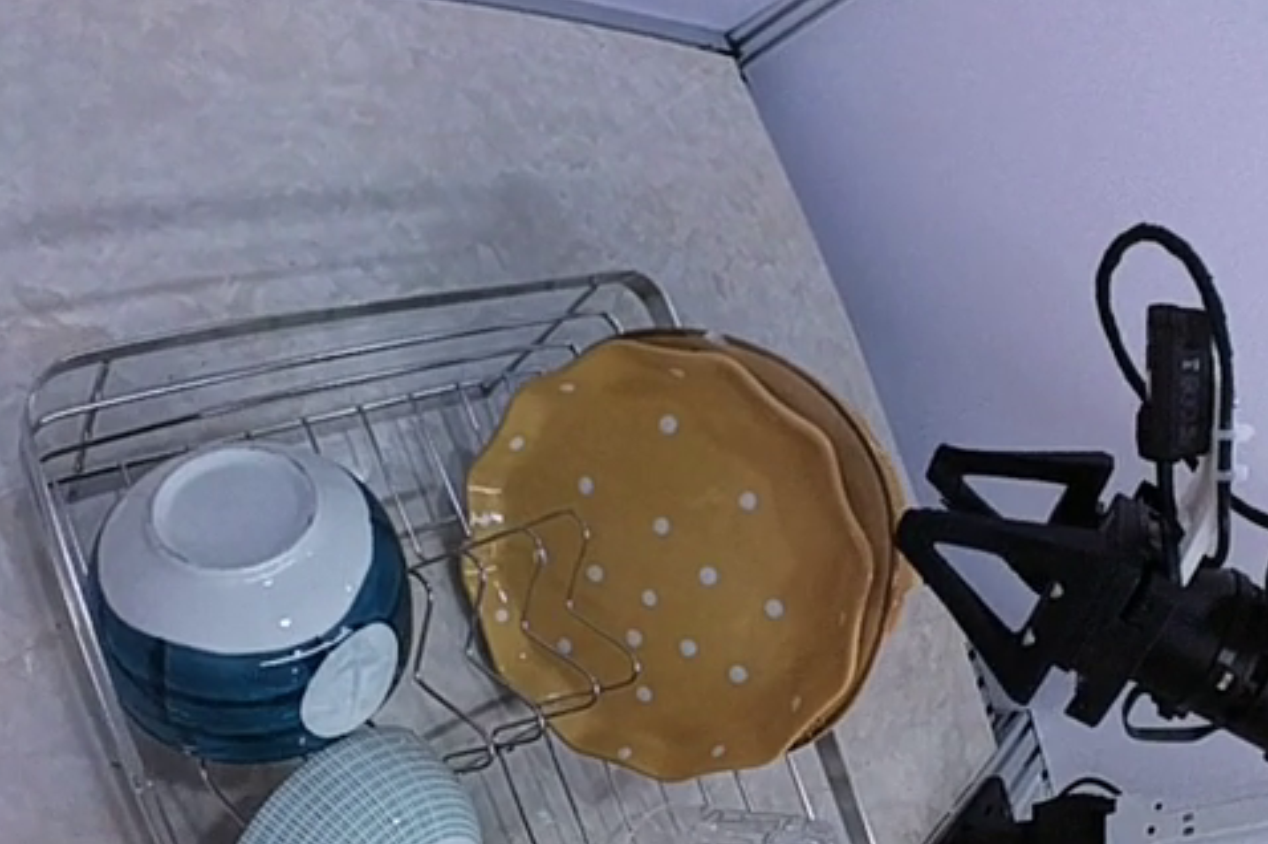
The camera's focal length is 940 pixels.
The range from the camera to the tan speckled plate at x=720, y=566 is 15.5 in.
Side to side, the width of the tan speckled plate at x=720, y=566 is about 7.6 in.
Looking through the camera, the dish rack is about 18.5 in away.
